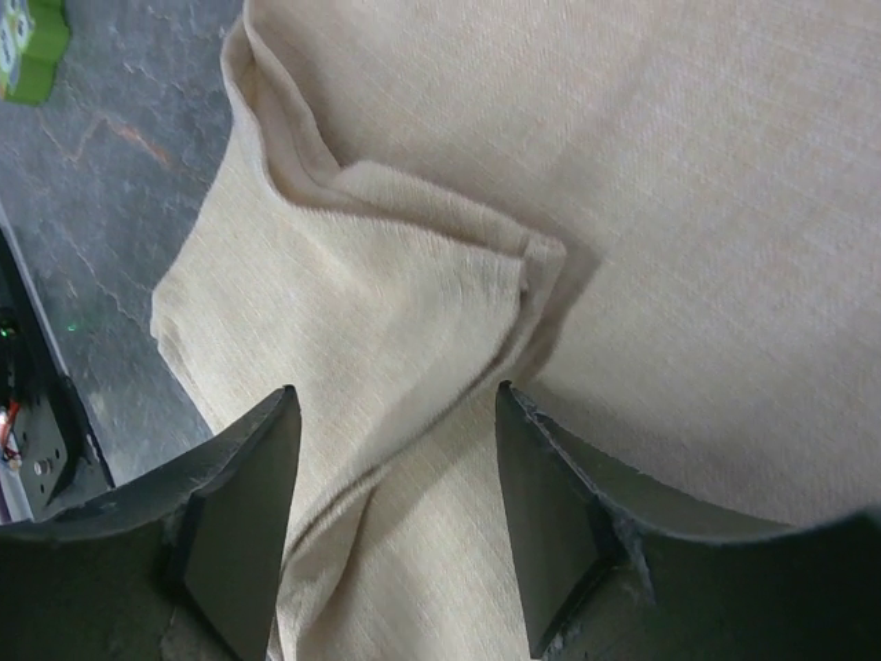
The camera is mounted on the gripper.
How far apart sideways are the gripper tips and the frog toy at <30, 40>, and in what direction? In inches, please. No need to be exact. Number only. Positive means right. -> -8
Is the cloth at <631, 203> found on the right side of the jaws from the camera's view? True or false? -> True.
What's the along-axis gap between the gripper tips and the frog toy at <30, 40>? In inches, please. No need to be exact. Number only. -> 10
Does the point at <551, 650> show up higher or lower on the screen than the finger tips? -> Lower.
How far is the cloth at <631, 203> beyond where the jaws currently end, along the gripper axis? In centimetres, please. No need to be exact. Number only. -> 3
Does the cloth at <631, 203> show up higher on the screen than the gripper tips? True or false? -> True.
